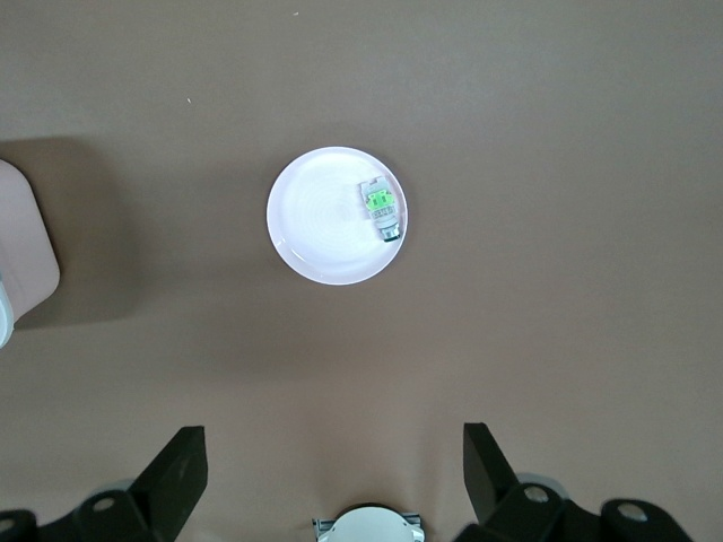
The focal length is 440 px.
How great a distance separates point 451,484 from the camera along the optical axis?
738 mm

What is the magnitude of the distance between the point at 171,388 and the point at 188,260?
213mm

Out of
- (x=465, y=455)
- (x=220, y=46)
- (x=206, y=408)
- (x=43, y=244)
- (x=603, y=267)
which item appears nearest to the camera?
(x=465, y=455)

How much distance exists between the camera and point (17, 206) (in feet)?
1.723

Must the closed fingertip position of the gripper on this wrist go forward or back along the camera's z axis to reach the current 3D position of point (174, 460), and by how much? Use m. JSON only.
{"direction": "back", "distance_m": 0.039}

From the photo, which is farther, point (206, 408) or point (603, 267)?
point (206, 408)

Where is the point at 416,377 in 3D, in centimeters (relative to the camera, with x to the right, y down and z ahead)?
(8.0, 16.1, 67.0)

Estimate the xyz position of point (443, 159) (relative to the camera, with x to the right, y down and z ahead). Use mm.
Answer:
(103, -147, 567)

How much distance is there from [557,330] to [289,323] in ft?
1.301

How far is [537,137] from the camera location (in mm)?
560

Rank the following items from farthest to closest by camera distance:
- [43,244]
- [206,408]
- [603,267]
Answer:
[206,408] → [603,267] → [43,244]

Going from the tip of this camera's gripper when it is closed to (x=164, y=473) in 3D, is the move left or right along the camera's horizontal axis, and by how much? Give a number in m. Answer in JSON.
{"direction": "left", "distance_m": 0.043}

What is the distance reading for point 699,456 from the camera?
72.9 cm

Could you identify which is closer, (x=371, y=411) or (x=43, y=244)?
(x=43, y=244)

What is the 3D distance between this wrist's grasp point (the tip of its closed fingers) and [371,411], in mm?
548

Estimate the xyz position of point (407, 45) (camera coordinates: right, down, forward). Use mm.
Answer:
(52, -274, 524)

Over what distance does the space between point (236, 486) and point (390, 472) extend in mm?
259

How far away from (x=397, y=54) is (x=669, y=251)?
46.4 cm

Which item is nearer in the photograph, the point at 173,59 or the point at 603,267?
the point at 173,59

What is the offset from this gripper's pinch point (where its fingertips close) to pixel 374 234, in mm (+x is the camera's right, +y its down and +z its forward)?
(25, -112, 430)

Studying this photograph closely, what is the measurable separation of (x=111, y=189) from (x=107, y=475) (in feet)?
1.574

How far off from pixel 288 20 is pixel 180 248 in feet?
1.061

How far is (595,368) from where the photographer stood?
0.671m

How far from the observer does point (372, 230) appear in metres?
0.592

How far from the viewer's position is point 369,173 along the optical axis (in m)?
0.567

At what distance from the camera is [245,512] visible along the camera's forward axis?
748 millimetres

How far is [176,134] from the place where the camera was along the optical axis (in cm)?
55.2
